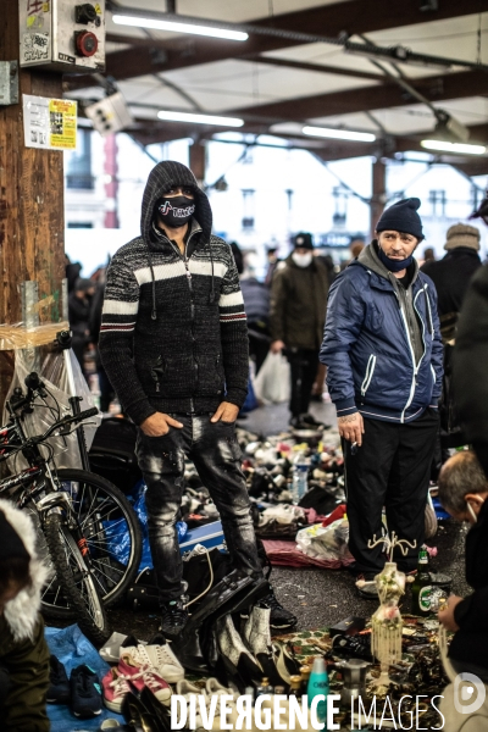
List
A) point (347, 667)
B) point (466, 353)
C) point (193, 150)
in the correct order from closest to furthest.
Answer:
point (466, 353) → point (347, 667) → point (193, 150)

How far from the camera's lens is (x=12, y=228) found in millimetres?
5359

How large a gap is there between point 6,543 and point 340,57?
529 inches

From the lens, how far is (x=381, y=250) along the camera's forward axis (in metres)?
5.29

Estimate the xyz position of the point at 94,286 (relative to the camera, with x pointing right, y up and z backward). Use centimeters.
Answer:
(-185, 99, -1217)

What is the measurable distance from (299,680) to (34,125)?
3223 millimetres

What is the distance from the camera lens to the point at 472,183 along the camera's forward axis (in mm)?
22938

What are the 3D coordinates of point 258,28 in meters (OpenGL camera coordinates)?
(0.15, 3.71, -10.84)

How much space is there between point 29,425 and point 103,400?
5669mm

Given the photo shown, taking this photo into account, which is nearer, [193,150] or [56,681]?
[56,681]

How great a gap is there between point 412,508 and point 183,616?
1521 millimetres

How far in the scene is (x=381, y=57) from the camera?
40.0 feet

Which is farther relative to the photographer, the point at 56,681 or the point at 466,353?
the point at 56,681

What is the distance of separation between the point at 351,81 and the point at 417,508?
12.7m

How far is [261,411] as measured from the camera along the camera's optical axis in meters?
12.2

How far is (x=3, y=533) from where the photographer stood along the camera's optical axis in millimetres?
2797

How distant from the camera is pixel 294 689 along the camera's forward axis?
3.83m

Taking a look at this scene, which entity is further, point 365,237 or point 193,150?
point 365,237

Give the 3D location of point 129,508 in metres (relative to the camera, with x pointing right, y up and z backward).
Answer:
(-0.59, -0.74, -5.10)

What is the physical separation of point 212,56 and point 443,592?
1053 centimetres

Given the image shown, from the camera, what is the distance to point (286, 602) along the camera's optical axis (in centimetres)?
532

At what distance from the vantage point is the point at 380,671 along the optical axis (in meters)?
4.21

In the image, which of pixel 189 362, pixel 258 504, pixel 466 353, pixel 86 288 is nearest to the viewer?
pixel 466 353
